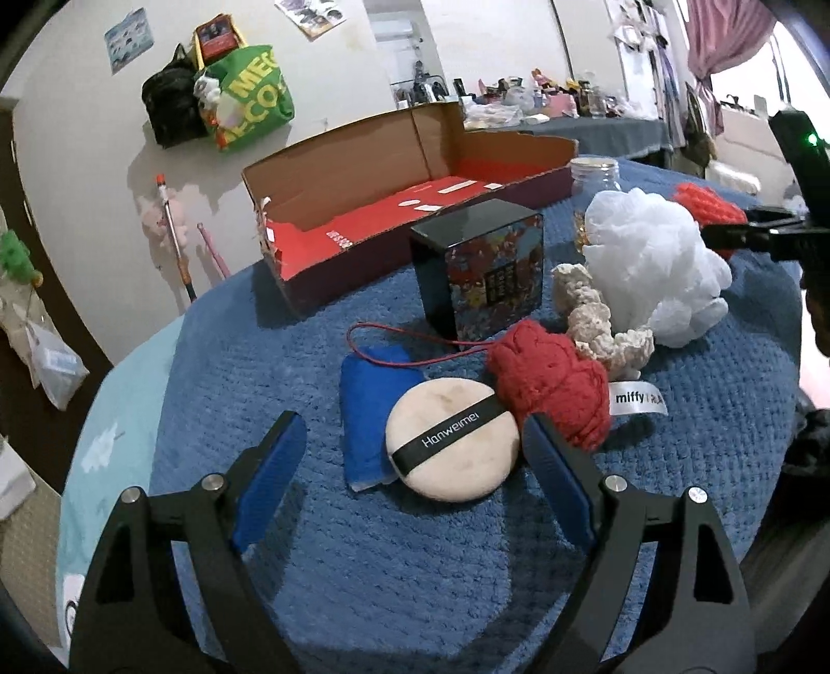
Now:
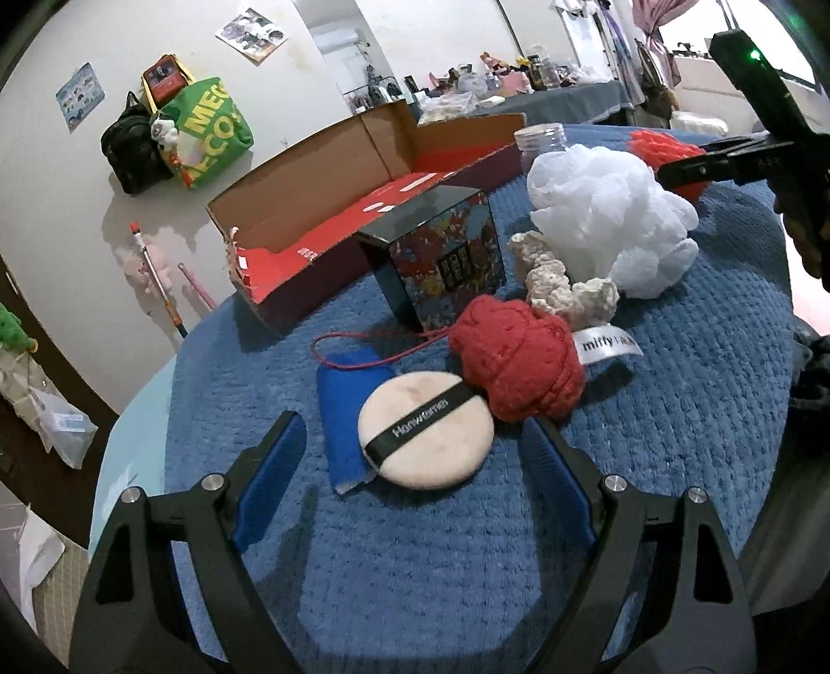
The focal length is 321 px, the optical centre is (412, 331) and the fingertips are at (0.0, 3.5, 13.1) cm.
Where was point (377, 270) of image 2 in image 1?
[418, 270]
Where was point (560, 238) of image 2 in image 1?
[606, 277]
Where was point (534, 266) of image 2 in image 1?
[577, 302]
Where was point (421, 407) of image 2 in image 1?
[451, 418]
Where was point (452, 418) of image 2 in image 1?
[481, 434]
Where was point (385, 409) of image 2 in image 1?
[416, 415]
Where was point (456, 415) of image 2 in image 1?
[485, 431]
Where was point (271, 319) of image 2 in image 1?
[294, 298]
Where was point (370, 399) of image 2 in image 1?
[400, 401]
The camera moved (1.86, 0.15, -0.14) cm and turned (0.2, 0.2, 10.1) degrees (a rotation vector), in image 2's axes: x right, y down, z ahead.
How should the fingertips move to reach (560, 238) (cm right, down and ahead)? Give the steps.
Same point in image 1: (606, 277)
Lens distortion: too large to triangulate
Depth ≈ 13.6 cm
Right of the camera ≈ 7.0 cm
Down from the camera ≈ -4.4 cm
Offset = (right, down, depth) - fingertips = (7.0, -4.4, 13.6) - (0.0, 3.5, 13.1) = (7.0, -7.9, 0.5) cm
Between the fingers? no
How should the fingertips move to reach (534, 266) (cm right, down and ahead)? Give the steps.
Same point in image 1: (577, 302)
Lens distortion: too large to triangulate
Depth ≈ 14.2 cm
Right of the camera ≈ 5.7 cm
Down from the camera ≈ -3.1 cm
Offset = (right, down, depth) - fingertips = (5.7, -3.1, 14.2) - (0.0, 3.5, 13.1) = (5.7, -6.6, 1.1) cm
Between the fingers? no
